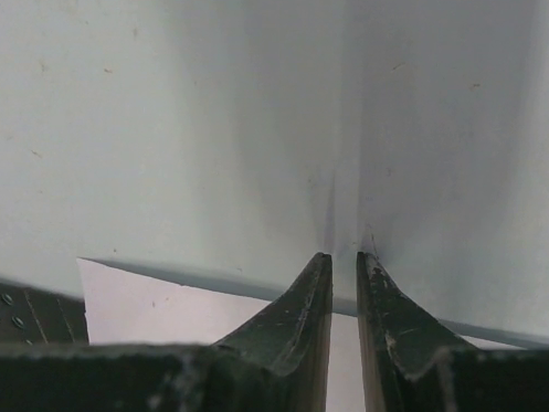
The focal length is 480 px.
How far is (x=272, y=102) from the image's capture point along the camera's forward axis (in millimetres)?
137

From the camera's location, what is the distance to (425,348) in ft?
0.237

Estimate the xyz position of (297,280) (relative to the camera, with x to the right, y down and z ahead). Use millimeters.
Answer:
(6, 18, 117)

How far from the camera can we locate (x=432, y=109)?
0.117 m

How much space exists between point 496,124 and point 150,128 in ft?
0.351

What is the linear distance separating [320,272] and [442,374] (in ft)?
0.284

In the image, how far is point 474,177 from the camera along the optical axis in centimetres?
11.9

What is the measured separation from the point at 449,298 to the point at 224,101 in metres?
0.090

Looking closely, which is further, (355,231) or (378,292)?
(355,231)

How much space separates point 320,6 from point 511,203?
7.1cm

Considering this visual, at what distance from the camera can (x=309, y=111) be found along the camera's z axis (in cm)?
13.2

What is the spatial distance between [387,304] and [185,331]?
0.404 ft

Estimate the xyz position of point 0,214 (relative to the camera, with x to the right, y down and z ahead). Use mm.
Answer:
(-115, 4, 220)

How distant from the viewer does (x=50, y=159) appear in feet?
0.623

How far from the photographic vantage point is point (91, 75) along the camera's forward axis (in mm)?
162

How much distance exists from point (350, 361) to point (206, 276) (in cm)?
6.2

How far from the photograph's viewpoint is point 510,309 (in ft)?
0.432

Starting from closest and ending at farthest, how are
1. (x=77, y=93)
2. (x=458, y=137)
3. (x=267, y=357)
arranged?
1. (x=267, y=357)
2. (x=458, y=137)
3. (x=77, y=93)

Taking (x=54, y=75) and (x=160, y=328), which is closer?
(x=54, y=75)

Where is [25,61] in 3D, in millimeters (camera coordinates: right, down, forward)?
(-82, -49, 172)

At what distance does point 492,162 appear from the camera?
0.116 metres

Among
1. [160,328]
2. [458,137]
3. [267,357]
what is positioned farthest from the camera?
[160,328]

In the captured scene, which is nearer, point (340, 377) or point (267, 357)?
point (267, 357)
